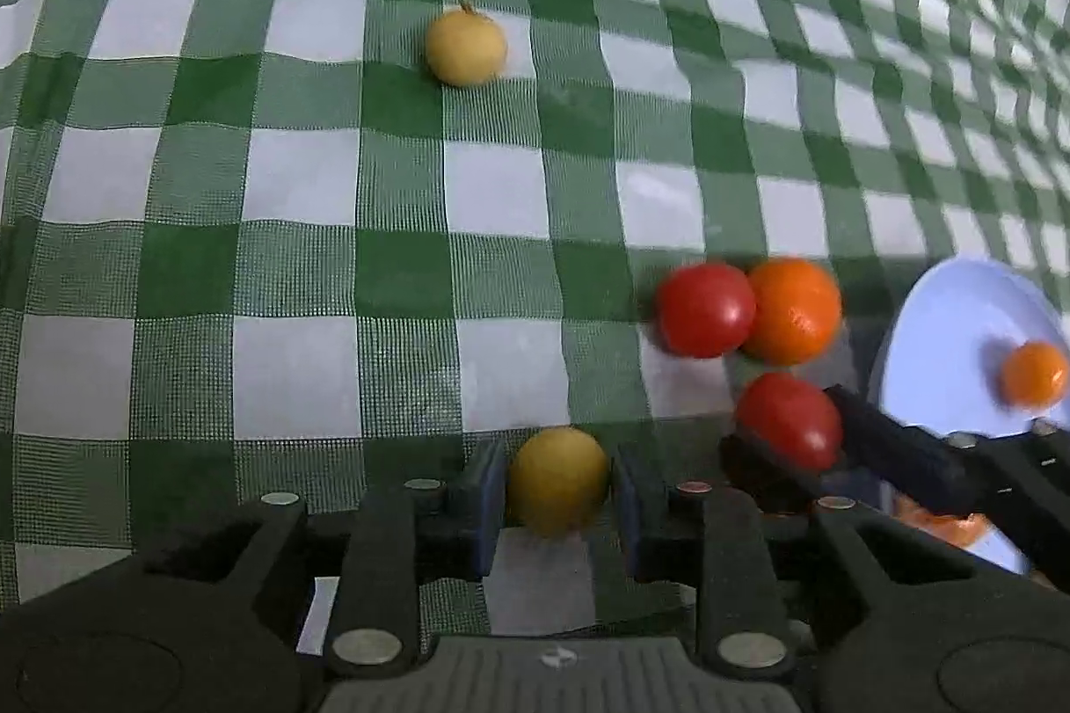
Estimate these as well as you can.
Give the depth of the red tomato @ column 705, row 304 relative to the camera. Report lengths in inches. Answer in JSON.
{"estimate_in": 7.8}
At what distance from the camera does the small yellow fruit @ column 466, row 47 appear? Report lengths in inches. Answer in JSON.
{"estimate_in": 7.7}
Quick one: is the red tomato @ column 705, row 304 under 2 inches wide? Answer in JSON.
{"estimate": true}
